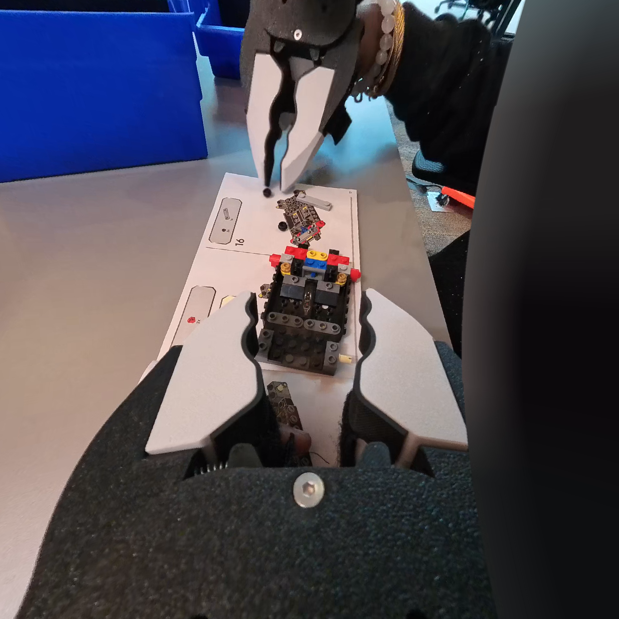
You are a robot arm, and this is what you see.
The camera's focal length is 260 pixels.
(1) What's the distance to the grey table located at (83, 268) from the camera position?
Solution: 0.19 m from the camera.
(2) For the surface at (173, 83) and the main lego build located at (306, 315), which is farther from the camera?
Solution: The surface at (173, 83).
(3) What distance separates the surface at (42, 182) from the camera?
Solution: The depth is 0.22 m.
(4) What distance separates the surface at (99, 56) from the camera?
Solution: That's 0.18 m.
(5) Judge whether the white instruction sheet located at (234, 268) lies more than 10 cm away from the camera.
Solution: yes
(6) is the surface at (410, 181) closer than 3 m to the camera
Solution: yes
